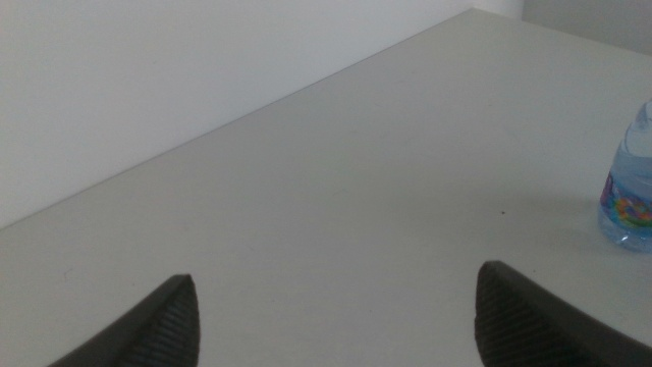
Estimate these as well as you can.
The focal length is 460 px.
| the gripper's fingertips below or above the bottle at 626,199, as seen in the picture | Below. |
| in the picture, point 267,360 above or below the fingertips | Below. |
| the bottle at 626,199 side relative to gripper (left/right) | Right. |
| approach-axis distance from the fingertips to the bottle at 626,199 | 21.6 centimetres. |
